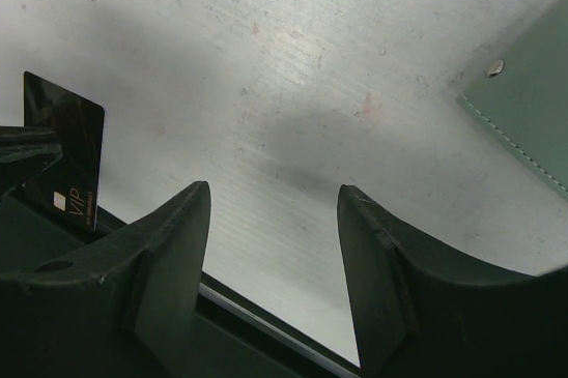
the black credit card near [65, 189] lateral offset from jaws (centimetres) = left by 12.3
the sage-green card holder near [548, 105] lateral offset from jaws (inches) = right by 3.6
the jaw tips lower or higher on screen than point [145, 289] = higher
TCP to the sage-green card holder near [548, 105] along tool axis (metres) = 0.012
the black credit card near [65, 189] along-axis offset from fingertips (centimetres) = 5.0
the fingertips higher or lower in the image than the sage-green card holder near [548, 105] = lower
